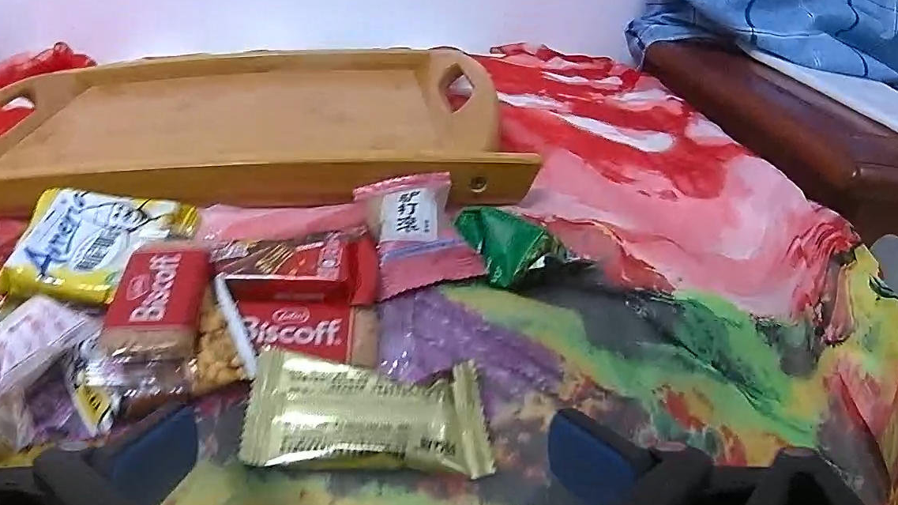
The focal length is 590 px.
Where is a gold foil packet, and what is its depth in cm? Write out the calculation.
Pixel: (313, 412)
Edge pixels: (248, 406), (483, 419)
Apparent span = √((483 - 248)² + (419 - 406)²) = 235 px
Physical span ≈ 7.6 cm
Distance = focal length × physical span / apparent span = 590 × 7.6 / 235 = 19.1 cm
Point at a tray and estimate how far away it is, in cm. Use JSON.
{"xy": [248, 130], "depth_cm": 36.4}
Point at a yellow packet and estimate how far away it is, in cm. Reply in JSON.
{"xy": [77, 244], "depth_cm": 24.1}
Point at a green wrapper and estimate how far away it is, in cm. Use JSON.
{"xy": [511, 244], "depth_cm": 23.7}
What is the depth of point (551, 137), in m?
0.379
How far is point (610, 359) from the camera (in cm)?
20.8
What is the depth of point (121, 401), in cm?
17.9
